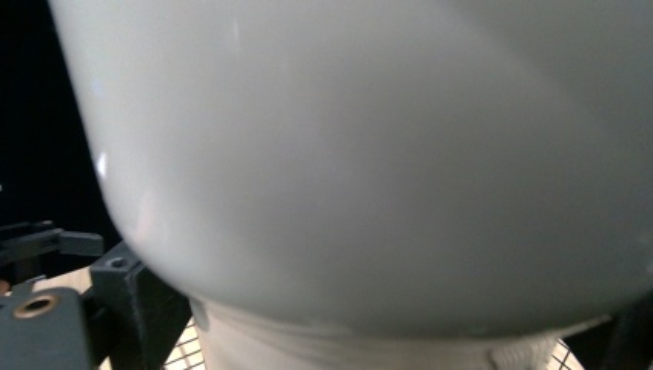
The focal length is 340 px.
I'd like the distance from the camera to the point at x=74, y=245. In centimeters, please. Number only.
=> 35.5
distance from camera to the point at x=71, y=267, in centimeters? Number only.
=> 43.7
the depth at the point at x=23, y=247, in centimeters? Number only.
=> 32.6
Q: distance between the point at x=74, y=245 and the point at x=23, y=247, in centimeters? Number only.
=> 4.0
